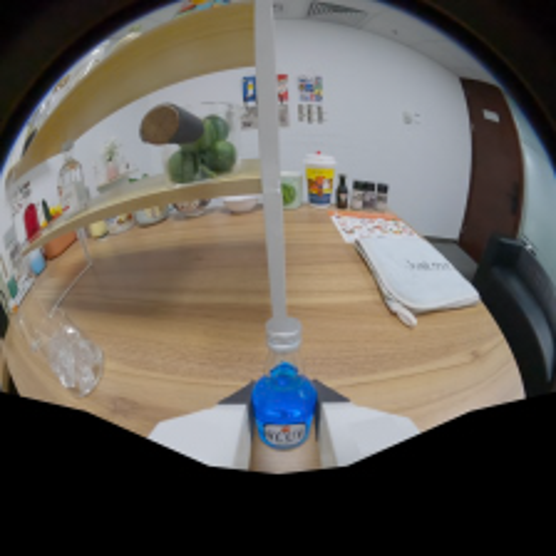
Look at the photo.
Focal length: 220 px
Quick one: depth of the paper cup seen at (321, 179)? Approx. 0.510m
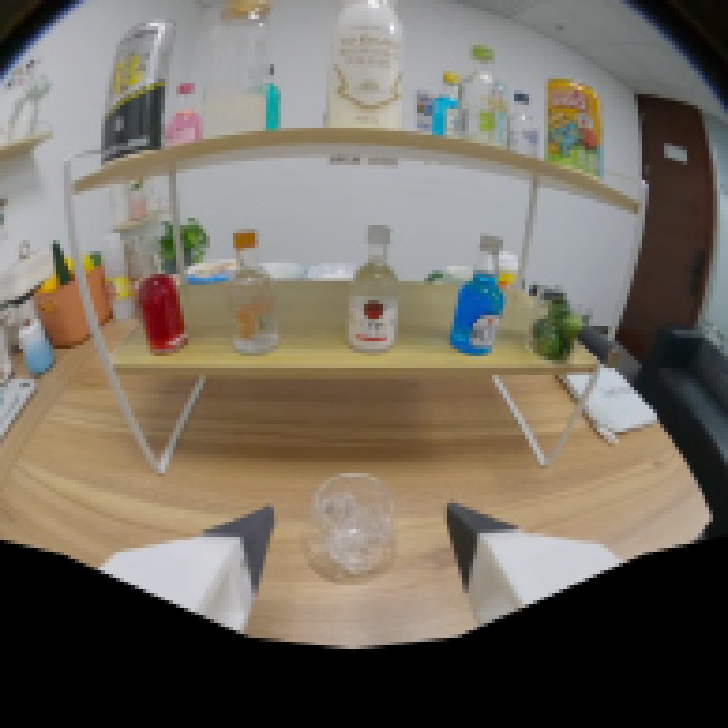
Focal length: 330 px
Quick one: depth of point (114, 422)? Approx. 0.374m
